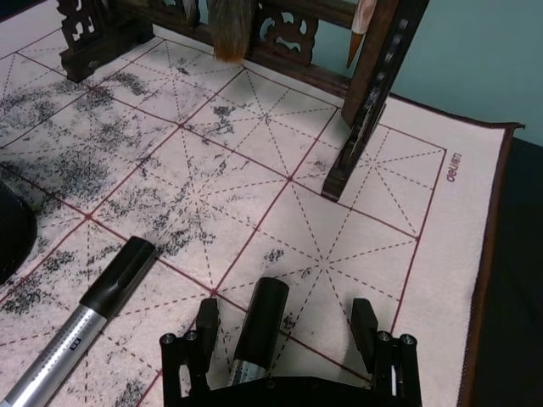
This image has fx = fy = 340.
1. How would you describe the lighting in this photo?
Rather dim and uneven
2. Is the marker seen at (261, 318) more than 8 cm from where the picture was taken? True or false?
True.
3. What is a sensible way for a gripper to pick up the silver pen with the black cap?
Grip it across its barrel
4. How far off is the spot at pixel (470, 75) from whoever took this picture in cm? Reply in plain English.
In this image, the depth of the spot at pixel (470, 75) is roughly 29.0 cm.
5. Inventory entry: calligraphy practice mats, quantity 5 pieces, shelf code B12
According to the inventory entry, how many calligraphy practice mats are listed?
The entry lists 5 pieces.
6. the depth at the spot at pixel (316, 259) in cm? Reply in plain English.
The distance between the lens and the spot at pixel (316, 259) is 21.2 cm.
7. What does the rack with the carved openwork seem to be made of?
It seems to be made of dark wood.
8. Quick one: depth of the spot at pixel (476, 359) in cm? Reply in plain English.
The camera sees the spot at pixel (476, 359) at a depth of 18.0 cm.
